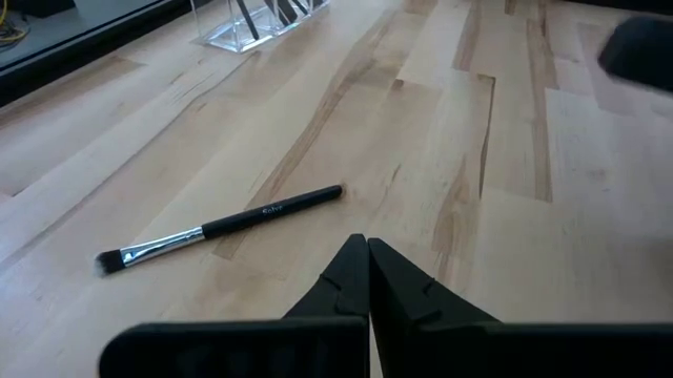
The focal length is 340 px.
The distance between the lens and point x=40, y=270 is 6.7 inches.
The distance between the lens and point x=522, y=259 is 7.3 inches.
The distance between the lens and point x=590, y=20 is 17.1 inches.
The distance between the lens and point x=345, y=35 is 14.8 inches.
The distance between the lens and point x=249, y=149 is 9.4 inches.
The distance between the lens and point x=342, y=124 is 10.3 inches.
